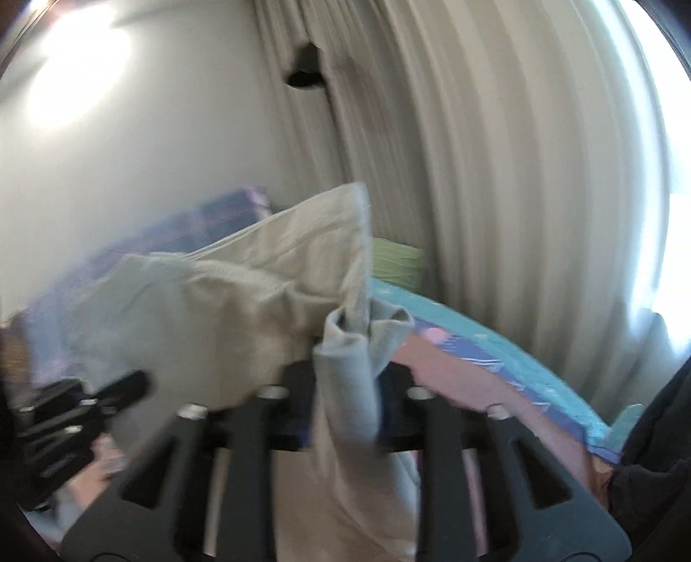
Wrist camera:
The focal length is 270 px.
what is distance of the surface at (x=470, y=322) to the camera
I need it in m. Its depth is about 0.510 m.
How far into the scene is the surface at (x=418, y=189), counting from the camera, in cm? Roughly 77.4 cm from the viewpoint.
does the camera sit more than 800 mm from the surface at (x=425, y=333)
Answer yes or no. no
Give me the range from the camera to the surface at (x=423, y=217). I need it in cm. Roughly 80.7 cm from the viewpoint.
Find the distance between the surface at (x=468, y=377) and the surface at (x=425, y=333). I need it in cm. Straight line: 12.9 cm.
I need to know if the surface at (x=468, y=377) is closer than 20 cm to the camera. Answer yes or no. no
